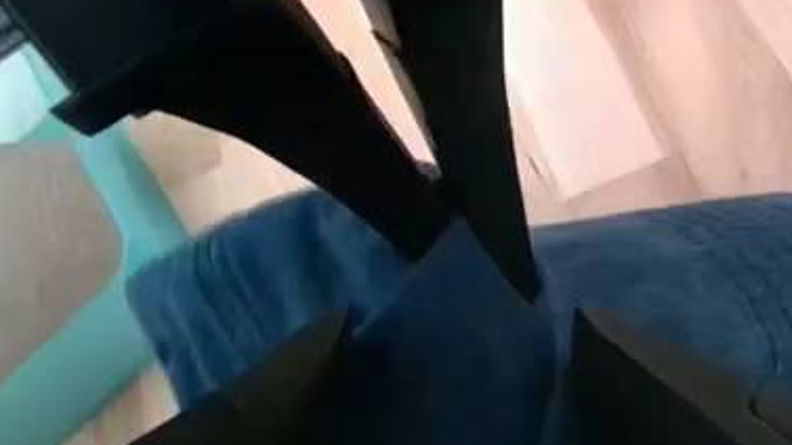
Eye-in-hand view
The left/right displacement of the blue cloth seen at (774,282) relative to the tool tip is 5.8 cm right.
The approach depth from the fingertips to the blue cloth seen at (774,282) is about 1.7 cm.
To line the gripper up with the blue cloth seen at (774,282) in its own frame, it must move 0.2 cm up.
